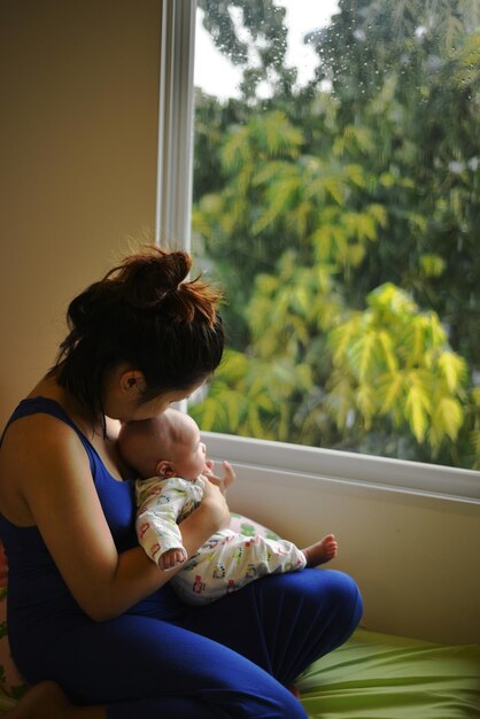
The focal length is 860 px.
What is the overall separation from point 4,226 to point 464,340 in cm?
143

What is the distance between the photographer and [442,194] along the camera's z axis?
7.45 feet

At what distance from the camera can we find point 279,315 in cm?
249

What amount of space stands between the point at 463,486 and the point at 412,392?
29cm

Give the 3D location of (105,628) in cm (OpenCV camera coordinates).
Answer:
(-26, 52, 165)

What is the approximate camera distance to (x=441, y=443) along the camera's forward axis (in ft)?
7.77

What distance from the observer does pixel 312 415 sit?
249 centimetres

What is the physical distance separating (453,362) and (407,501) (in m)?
0.39

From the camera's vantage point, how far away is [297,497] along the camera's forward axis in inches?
95.7

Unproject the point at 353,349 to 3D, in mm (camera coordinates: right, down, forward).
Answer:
(316, -27, 2406)

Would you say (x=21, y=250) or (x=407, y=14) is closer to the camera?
(x=407, y=14)

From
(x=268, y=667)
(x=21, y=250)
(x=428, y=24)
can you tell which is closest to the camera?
(x=268, y=667)

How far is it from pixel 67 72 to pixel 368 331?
1.15 meters

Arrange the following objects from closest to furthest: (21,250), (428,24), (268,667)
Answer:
1. (268,667)
2. (428,24)
3. (21,250)

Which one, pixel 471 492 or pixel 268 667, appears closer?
pixel 268 667

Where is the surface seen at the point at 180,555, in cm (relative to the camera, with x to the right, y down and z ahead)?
(-11, 36, 160)

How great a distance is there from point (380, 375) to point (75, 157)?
1.10 m

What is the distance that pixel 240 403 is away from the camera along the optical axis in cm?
258

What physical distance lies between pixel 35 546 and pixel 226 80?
144 cm

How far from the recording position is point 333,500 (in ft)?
7.85

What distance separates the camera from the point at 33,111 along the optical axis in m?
2.58

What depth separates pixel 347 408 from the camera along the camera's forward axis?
8.00 feet
